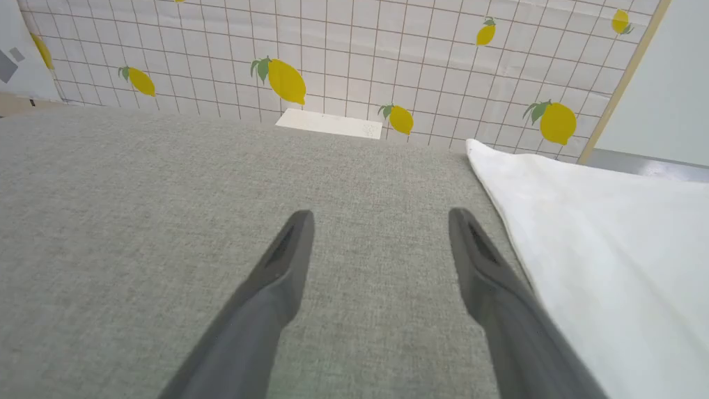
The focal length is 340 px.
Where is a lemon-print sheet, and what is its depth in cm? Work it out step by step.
Pixel: (342, 34)
Edge pixels: (54, 59), (632, 59)
Size in pixels = 632 - 54 = 578 px
True size: about 120.1 cm
Depth = focal length * true size / size in pixels = 340 * 120.1 / 578 = 70.6 cm
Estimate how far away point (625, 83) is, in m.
0.645
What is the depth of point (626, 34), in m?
0.597
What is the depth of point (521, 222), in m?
0.180
